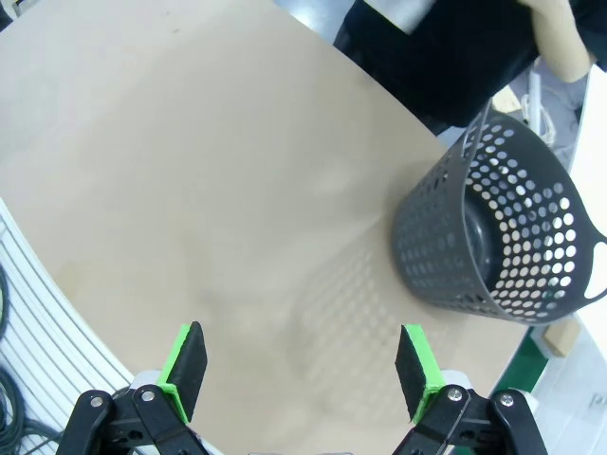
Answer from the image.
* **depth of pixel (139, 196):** 43 cm
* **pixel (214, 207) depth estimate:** 45 cm
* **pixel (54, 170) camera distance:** 40 cm
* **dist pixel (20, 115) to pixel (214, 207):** 39 cm
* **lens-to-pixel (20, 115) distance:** 41 cm
